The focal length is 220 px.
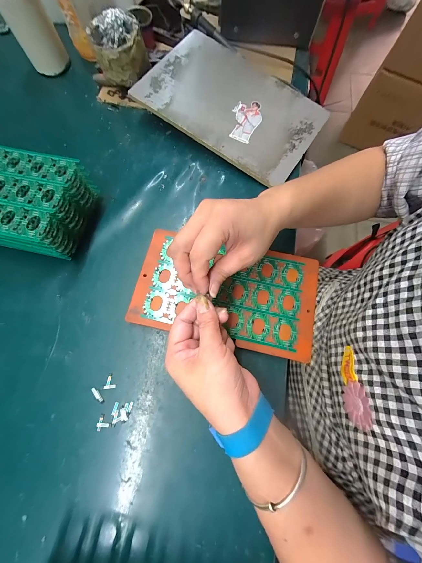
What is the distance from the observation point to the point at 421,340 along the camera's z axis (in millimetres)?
162

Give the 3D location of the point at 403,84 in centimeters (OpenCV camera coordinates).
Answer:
(89.9, -91.8, 104.1)

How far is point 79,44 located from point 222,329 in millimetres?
609

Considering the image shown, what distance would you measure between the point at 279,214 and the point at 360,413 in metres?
0.20

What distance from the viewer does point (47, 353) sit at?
0.965 ft

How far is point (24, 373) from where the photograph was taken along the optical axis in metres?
0.29

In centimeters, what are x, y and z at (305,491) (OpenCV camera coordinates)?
(8.1, 18.0, 19.2)

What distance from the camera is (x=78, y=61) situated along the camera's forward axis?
0.49m

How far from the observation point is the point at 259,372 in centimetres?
28.8

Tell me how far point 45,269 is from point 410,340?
1.393 ft

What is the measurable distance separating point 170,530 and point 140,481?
0.06 meters

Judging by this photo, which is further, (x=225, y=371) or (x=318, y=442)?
(x=318, y=442)

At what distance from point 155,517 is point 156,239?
0.34 meters

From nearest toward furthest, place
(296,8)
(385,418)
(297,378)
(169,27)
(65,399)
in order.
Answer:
(385,418) < (65,399) < (297,378) < (169,27) < (296,8)

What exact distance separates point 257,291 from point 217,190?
0.18 metres

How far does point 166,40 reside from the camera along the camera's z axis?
0.47 m

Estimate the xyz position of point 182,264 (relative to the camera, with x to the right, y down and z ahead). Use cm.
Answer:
(-2.7, -1.6, 21.2)

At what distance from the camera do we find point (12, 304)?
1.017ft

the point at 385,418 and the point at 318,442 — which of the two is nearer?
the point at 385,418

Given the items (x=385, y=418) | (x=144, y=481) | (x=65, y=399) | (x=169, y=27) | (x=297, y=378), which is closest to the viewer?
(x=385, y=418)

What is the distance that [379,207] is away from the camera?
12.25 inches

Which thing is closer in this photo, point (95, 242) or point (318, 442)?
point (318, 442)

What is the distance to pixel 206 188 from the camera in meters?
0.37
